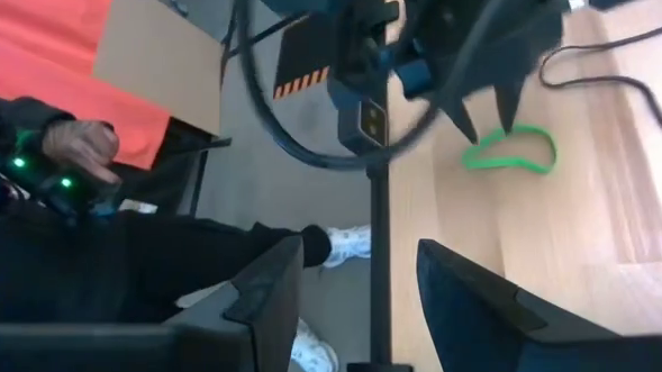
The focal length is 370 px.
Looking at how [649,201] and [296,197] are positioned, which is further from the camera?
[296,197]

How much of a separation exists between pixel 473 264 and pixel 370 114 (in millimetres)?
265

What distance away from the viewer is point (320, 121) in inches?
64.60

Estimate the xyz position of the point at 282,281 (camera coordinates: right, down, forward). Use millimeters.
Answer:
(-10, 20, 77)

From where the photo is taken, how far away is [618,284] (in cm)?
22.1

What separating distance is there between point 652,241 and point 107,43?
218.9cm

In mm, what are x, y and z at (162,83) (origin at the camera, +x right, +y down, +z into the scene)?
(-923, -561, 1983)

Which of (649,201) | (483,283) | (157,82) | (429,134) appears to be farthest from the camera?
(157,82)

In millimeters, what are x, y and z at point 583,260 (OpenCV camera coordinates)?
(164, 48, 235)

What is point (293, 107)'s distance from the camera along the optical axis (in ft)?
5.912

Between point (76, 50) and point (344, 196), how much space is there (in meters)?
1.430

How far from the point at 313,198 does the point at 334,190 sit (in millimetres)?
110

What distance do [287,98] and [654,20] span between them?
5.581 feet

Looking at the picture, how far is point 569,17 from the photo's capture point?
0.964 ft

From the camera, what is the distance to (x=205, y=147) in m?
2.140

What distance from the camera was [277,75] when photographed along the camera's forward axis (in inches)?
78.63

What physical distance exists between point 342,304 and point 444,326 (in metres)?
1.141

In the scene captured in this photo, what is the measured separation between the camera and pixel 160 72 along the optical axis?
6.547ft

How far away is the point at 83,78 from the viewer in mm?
1640

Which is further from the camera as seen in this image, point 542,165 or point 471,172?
point 471,172

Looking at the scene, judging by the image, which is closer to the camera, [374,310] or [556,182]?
[556,182]

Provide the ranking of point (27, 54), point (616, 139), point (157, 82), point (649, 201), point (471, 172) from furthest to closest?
point (157, 82) > point (27, 54) > point (471, 172) > point (616, 139) > point (649, 201)

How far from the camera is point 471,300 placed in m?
0.074
